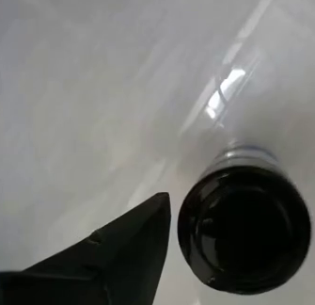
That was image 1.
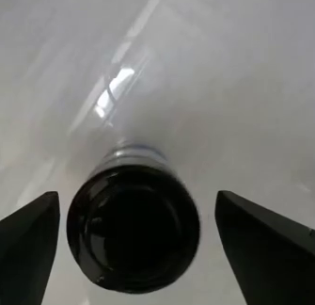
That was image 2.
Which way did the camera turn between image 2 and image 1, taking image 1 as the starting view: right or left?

Right

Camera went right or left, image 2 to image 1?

Left

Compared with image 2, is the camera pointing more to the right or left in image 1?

Left

